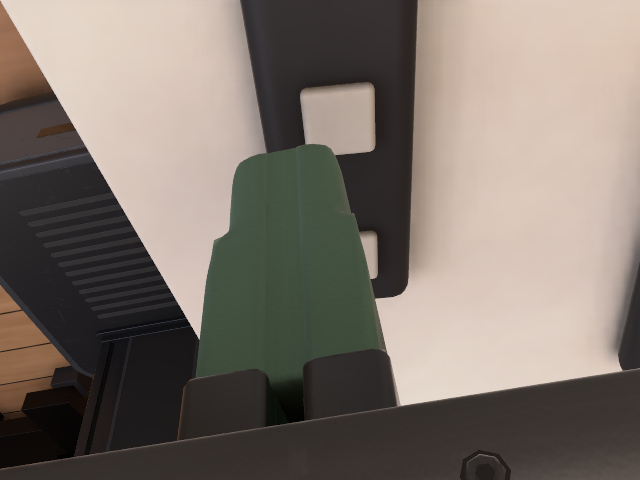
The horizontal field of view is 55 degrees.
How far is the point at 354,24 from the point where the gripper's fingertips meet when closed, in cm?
5.5

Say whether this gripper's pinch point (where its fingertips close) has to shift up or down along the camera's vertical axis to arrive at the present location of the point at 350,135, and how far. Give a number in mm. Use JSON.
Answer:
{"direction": "up", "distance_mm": 25}

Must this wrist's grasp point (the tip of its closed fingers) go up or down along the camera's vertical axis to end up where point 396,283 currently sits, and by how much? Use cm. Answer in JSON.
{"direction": "down", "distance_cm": 2.0}

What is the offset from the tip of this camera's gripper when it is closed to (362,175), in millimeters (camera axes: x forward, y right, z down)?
(55, 17, -15)

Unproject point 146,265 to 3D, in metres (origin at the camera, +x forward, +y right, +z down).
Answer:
(0.954, -0.271, 0.040)

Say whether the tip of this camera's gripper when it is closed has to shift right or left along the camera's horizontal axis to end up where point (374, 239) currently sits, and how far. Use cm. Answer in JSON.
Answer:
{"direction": "right", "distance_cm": 2.1}

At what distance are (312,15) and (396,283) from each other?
0.106 meters

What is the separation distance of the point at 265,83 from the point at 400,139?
4.3 centimetres

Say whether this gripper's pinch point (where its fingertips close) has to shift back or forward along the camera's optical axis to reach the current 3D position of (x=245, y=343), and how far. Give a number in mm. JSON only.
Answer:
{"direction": "back", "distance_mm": 46}

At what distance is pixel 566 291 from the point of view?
0.252 meters

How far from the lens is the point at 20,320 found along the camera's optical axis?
1.419m

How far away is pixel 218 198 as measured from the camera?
0.208 meters

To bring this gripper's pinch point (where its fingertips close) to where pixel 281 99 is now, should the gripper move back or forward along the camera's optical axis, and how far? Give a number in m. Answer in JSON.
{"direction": "forward", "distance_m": 0.035}

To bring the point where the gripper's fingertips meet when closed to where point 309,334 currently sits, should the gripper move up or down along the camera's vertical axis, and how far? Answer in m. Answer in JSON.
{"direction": "down", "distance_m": 0.018}

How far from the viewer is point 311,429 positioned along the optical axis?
0.219 ft

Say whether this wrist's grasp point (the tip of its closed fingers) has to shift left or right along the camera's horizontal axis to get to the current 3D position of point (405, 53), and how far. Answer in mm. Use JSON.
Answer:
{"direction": "right", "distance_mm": 26}

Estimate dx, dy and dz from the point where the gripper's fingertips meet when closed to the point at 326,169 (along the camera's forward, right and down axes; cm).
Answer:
(-2.1, 0.5, -0.8)

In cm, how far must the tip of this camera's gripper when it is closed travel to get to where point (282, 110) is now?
4.9

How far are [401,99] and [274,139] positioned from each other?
0.038 metres

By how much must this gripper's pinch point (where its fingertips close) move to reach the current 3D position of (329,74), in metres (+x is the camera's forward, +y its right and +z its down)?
(0.031, 0.006, -0.039)
